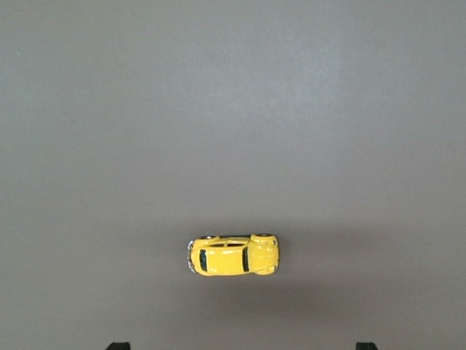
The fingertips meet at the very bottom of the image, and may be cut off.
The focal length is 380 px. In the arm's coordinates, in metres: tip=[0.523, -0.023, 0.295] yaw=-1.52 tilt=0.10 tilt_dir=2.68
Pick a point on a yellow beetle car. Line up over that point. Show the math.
Yellow beetle car: at (231, 255)
Going straight down, the gripper lands at: (271, 212)
Gap right in the picture ≈ -0.046 m
Gap up in the picture ≈ -0.042 m
Picture right, in the arm's axes = (cos(yaw), sin(yaw)) = (cos(-1.52), sin(-1.52)) = (0.051, -0.999)
Picture up, in the arm's axes = (-sin(yaw), cos(yaw)) = (0.999, 0.051)
Move = gap right × picture right + gap up × picture up = -0.046 × (0.051, -0.999) + (-0.042) × (0.999, 0.051) = (-0.044, 0.044) m
Target = tip + move = (0.523, -0.023) + (-0.044, 0.044) = (0.479, 0.021) m
Distance to move = √((-0.044)² + 0.044²) = 0.062 m
Lined up to begin with (within 0.02 m)? 0.062 ≥ 0.02, so no
